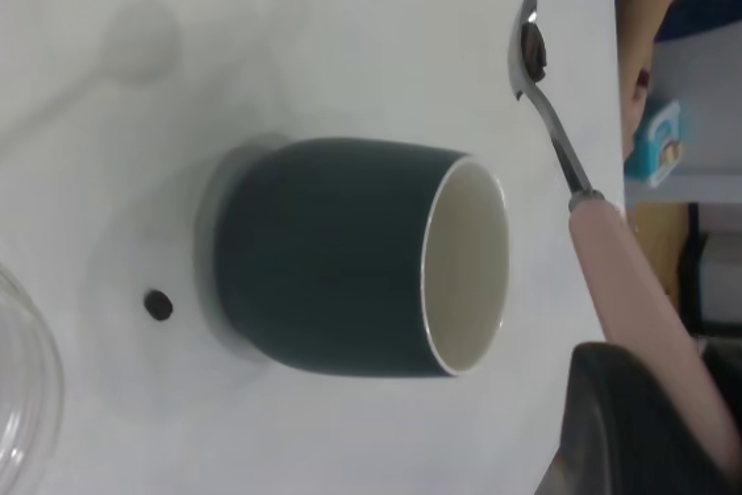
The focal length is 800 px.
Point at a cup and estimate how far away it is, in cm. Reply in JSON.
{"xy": [359, 256], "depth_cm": 27.4}
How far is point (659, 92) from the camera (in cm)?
144.7
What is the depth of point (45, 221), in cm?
25.2
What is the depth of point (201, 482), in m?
0.314
